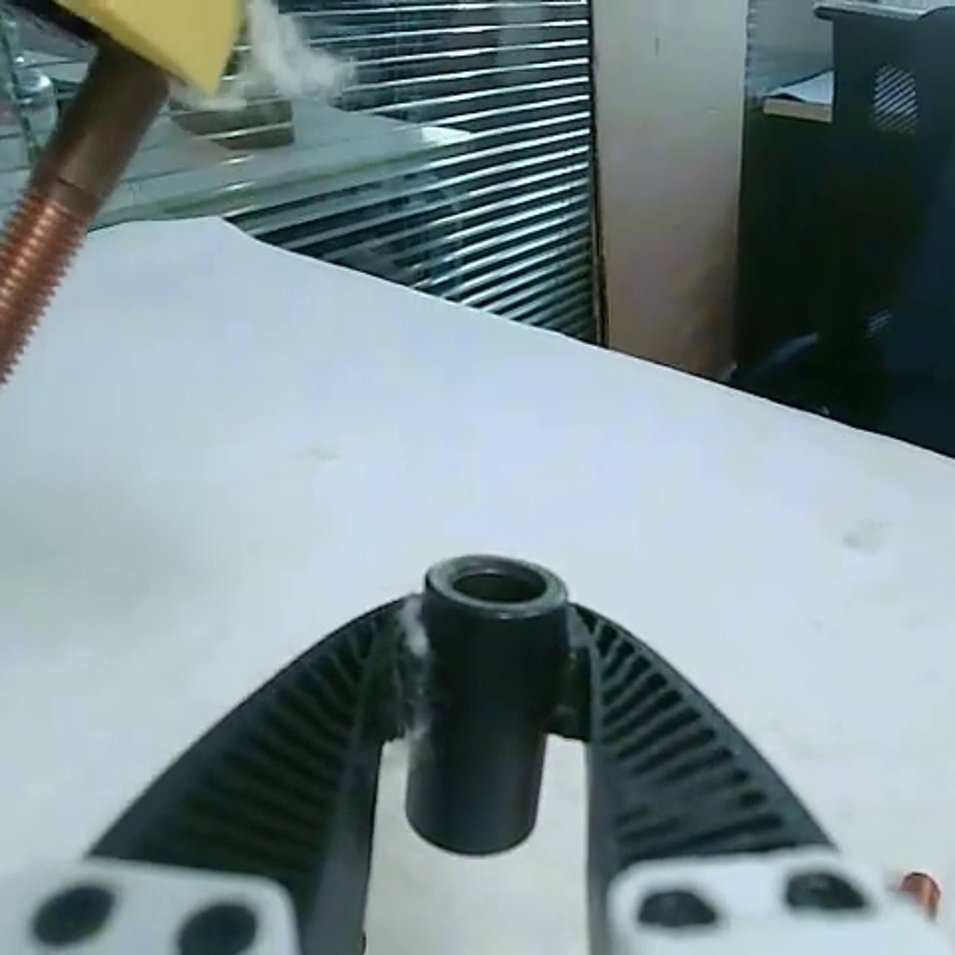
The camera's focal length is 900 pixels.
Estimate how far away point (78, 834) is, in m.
0.258
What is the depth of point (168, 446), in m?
0.449
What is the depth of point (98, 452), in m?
0.441
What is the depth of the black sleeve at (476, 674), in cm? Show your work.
True size: about 4.1 cm
Endpoints: (435, 844), (506, 558)
Size in pixels = sqrt((506 - 435)^2 + (844 - 558)^2) = 295 px
Depth = focal length * true size / size in pixels = 900 * 4.1 / 295 = 12.5 cm
